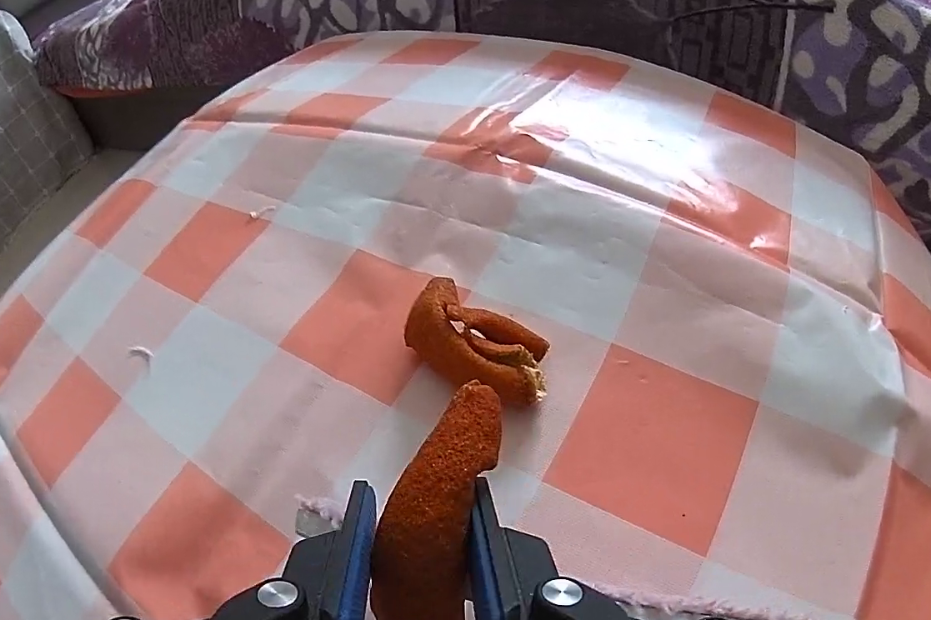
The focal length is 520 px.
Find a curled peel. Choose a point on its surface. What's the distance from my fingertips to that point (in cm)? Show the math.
Where the fingertips would meet: pixel (427, 512), depth ≈ 12.9 cm
Curled peel: pixel (480, 347), depth ≈ 15.6 cm
Forward = object depth - fingertip depth = 15.6 - 12.9 = 2.7 cm
Right of the fingertips ≈ 1.6 cm
Down from the fingertips ≈ -4.3 cm
Straight-line distance = √(forward² + right² + down²) = √(2.7² + 1.6² + (-4.3)²) = 5.3 cm
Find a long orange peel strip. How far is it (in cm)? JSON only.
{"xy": [436, 527], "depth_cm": 10.3}
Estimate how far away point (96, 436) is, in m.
0.192
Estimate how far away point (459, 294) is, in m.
0.193
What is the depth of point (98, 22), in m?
0.630
